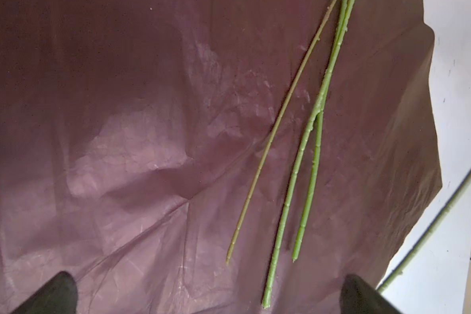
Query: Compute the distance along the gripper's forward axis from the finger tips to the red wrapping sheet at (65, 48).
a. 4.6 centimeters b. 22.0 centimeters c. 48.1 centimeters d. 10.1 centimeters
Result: d
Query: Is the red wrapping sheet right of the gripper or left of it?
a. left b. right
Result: a
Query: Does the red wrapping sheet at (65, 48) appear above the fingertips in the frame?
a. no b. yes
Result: b
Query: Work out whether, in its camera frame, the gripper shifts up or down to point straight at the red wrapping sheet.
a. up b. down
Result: a
